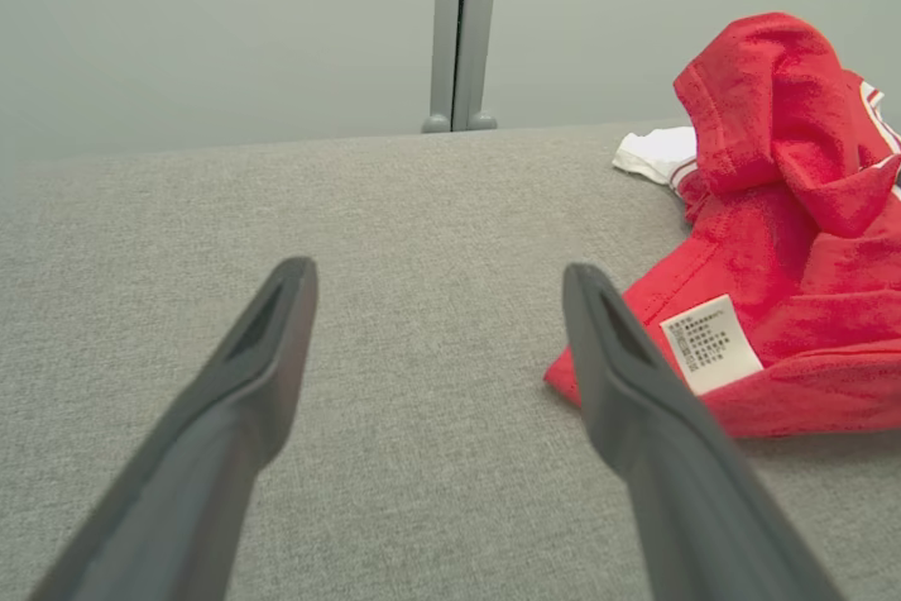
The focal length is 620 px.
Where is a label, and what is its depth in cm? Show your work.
Location: (703, 333)
Opposite edges: (693, 308), (728, 382)
Size in pixels = √((728 - 693)² + (382 - 308)²) = 82 px
Real size ≈ 2.9 cm
Distance = focal length × real size / size in pixels = 620 × 2.9 / 82 = 21.9 cm
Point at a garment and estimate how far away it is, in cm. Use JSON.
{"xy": [849, 297], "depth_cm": 22.5}
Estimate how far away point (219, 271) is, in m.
0.30
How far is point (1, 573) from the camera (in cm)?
17.9
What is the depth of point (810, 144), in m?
0.30
